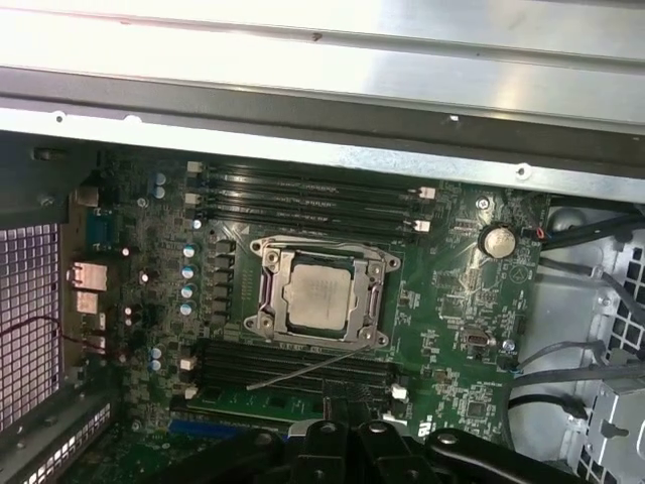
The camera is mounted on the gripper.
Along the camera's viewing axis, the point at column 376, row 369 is twenty-eight centimetres out.
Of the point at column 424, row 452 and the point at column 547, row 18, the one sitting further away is the point at column 547, row 18.
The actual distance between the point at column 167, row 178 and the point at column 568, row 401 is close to thirty-three centimetres.
